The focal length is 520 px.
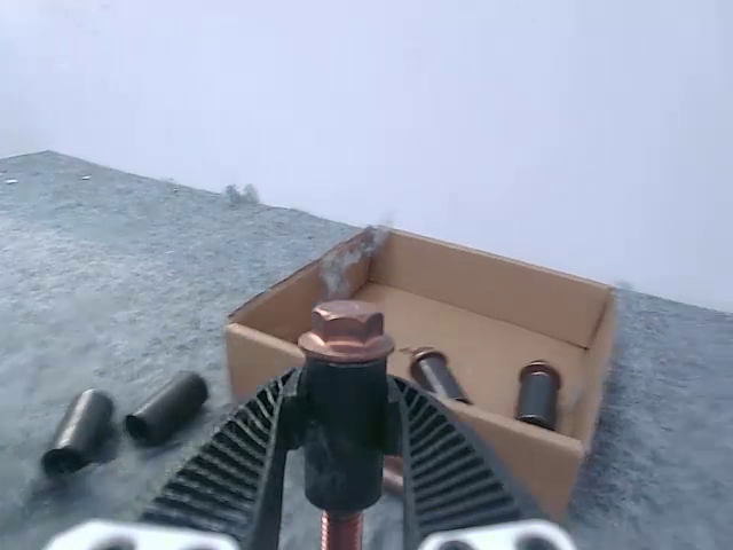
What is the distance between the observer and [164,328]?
0.328 m

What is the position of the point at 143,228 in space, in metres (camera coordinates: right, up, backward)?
(-0.193, 0.038, -0.462)

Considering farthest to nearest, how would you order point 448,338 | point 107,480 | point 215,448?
point 448,338, point 107,480, point 215,448

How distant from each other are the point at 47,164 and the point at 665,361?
0.664 m

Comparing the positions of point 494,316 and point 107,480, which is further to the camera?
point 494,316

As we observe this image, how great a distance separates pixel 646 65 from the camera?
357 millimetres

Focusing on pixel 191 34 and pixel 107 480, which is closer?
pixel 107 480

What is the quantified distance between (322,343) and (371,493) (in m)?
0.037

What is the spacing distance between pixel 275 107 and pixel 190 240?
146 millimetres

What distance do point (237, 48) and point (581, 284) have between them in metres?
0.356

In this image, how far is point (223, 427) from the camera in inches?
3.84

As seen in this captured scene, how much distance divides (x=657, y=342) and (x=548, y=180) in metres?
0.144

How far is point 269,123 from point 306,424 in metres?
0.420

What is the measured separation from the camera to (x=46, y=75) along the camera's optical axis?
57.1 cm

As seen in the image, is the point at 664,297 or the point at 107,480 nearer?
the point at 107,480

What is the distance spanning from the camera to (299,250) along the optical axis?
0.436 m

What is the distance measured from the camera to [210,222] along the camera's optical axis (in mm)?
481

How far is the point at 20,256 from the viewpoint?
0.406 meters

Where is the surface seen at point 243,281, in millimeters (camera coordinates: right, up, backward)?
(-87, -8, -386)

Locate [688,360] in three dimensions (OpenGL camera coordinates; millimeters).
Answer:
(211, -57, -335)

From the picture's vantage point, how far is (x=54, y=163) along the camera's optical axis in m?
0.623

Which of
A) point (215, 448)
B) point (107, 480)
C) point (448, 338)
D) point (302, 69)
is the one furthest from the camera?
point (302, 69)

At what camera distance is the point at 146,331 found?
325 millimetres
